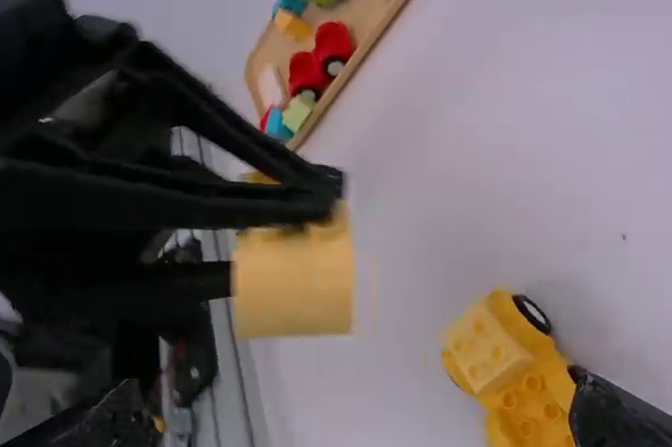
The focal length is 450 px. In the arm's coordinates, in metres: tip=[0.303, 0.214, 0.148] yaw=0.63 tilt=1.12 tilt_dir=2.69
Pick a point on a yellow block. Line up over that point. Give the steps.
Yellow block: pixel (292, 275)
Where the gripper would land: (628, 432)
Gap right in the picture: about -0.019 m
Gap up in the picture: about 0.034 m
Picture right, in the arm's axes = (cos(yaw), sin(yaw)) = (cos(0.63), sin(0.63)) = (0.808, 0.589)
Picture up, in the arm's axes = (-sin(yaw), cos(yaw)) = (-0.589, 0.808)
Move = gap right * picture right + gap up * picture up = -0.019 * (0.808, 0.589) + 0.034 * (-0.589, 0.808) = (-0.035, 0.016) m
New position = tip + move = (0.303, 0.214) + (-0.035, 0.016) = (0.268, 0.230) m
Distance to move = sqrt((-0.035)^2 + 0.016^2) = 0.038 m
Lined up to begin with (within 0.02 m)? 0.038 >= 0.02, so no
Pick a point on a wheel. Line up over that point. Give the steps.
Wheel: pixel (527, 307)
Where the gripper would land: (628, 432)
Gap right in the picture: about -0.031 m
Gap up in the picture: about 0.067 m
Picture right, in the arm's axes = (cos(yaw), sin(yaw)) = (cos(0.63), sin(0.63)) = (0.808, 0.589)
Picture up, in the arm's axes = (-sin(yaw), cos(yaw)) = (-0.589, 0.808)
Move = gap right * picture right + gap up * picture up = -0.031 * (0.808, 0.589) + 0.067 * (-0.589, 0.808) = (-0.065, 0.036) m
New position = tip + move = (0.303, 0.214) + (-0.065, 0.036) = (0.238, 0.250) m
Distance to move = sqrt((-0.065)^2 + 0.036^2) = 0.074 m
Lined up to begin with (within 0.02 m)? 0.074 >= 0.02, so no
